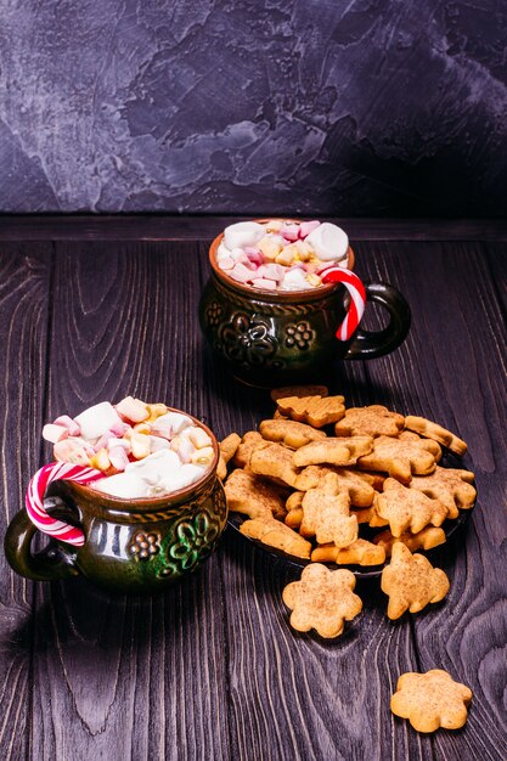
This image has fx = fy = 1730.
In this image, the depth of the red and white candy cane at (40, 492) is roughly 104 centimeters.
The dark green ceramic cup at (127, 535) has a depth from the camera of 105 centimeters.
From the viewpoint, point (367, 43) is farther than point (219, 258) by approximately 22 centimeters.
The camera sees the dark serving plate at (366, 533) at a depth of 114 centimeters.
Measured point to point, the dark serving plate at (366, 533) and the red and white candy cane at (40, 492) are 23 centimeters apart.
From the lens, point (214, 157) is about 152 centimeters away.
The dark green ceramic cup at (127, 535) lies at a distance from point (367, 43) of about 59 centimeters.
